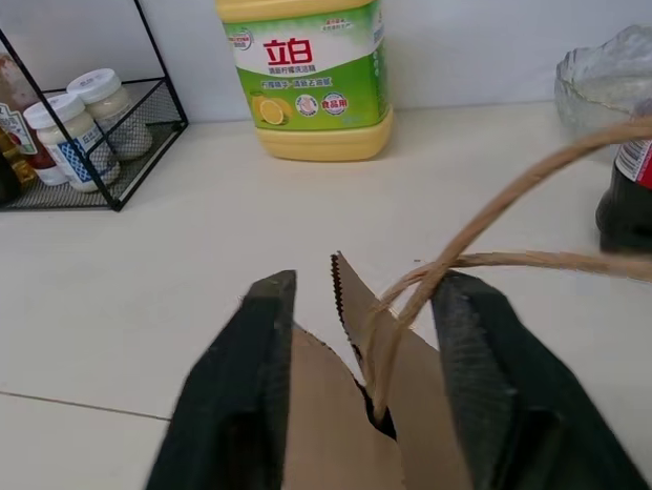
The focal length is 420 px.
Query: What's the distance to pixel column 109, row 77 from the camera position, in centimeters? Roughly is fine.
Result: Pixel column 109, row 77 sits about 47 cm away.
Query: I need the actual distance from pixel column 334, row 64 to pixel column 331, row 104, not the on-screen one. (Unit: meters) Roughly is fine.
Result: About 0.04 m, straight-line.
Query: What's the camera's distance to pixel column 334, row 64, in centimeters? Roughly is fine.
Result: Depth: 37 cm.
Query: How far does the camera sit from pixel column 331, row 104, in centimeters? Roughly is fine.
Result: 40 cm or so.
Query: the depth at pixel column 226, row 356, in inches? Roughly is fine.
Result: I'd say 3 in.
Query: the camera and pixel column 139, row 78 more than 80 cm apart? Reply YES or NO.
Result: NO
